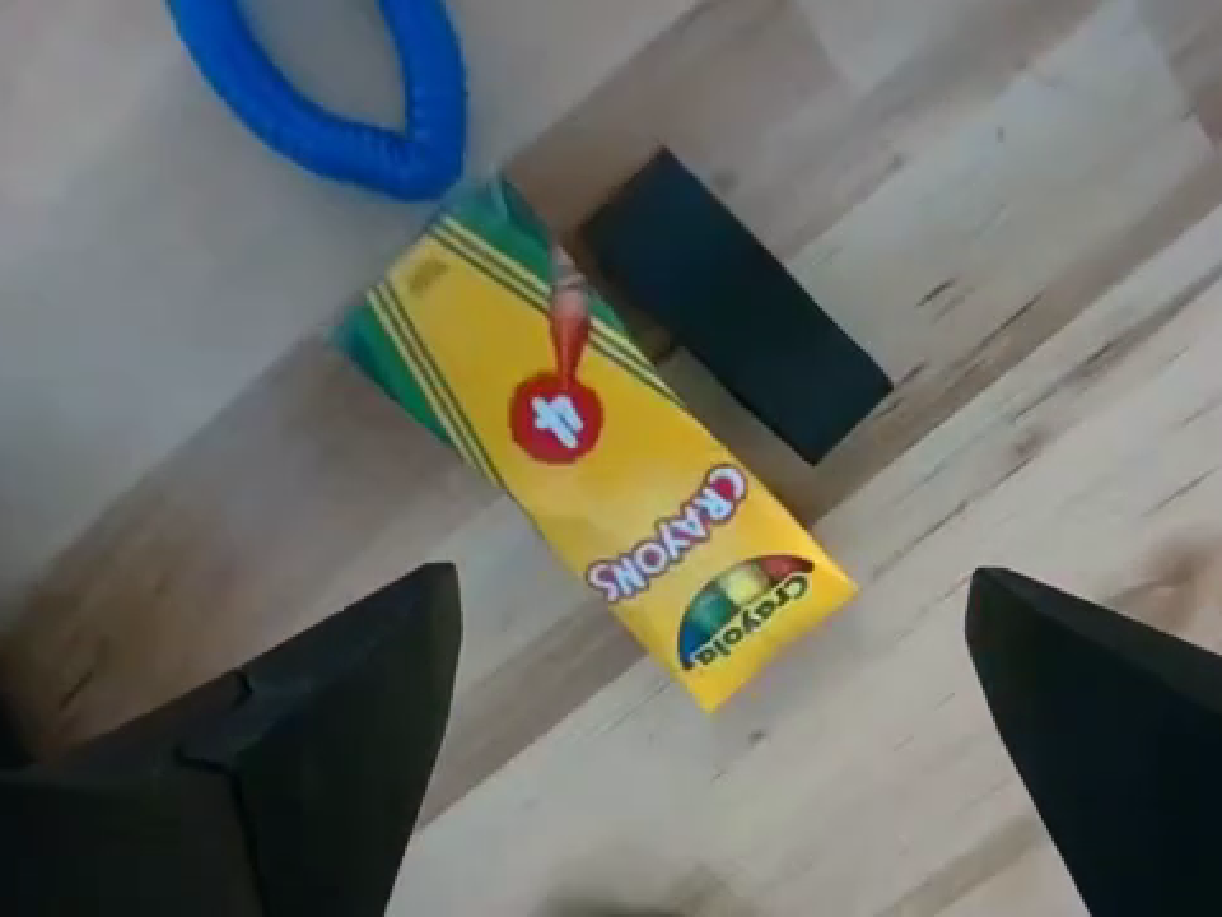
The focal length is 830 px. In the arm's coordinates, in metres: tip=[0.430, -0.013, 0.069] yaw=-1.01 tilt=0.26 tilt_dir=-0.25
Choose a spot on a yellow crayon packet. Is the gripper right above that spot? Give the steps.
Yellow crayon packet: pixel (604, 472)
Going straight down, the gripper lands at: (658, 546)
Error right in the image ~ -0.010 m
Error up in the image ~ 0.013 m
Image right, in the arm's axes = (cos(yaw), sin(yaw)) = (cos(-1.01), sin(-1.01)) = (0.532, -0.847)
Image up, in the arm's axes = (-sin(yaw), cos(yaw)) = (0.847, 0.532)
Move = error right * image right + error up * image up = -0.010 * (0.532, -0.847) + 0.013 * (0.847, 0.532) = (0.006, 0.015) m
Goal = tip + move = (0.430, -0.013) + (0.006, 0.015) = (0.436, 0.002) m
Length of the move = sqrt(0.006**2 + 0.015**2) = 0.016 m
Lined up (within 0.02 m)? 0.016 < 0.02, so yes
